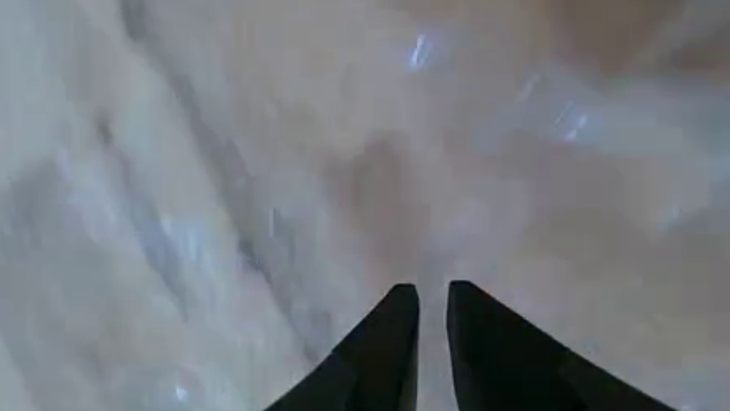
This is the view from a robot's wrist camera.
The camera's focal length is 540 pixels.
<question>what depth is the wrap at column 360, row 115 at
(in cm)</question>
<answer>I'd say 19.2 centimetres.</answer>
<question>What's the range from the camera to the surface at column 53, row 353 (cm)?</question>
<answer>Somewhere near 18.5 centimetres.</answer>
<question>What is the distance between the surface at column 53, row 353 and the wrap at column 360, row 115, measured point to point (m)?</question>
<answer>Just about 0.133 metres.</answer>
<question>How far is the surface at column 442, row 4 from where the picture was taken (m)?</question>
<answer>0.197 metres from the camera.</answer>
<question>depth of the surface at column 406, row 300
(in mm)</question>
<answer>Looks like 93 millimetres.</answer>
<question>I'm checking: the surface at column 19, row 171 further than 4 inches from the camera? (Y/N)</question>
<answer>Y.</answer>
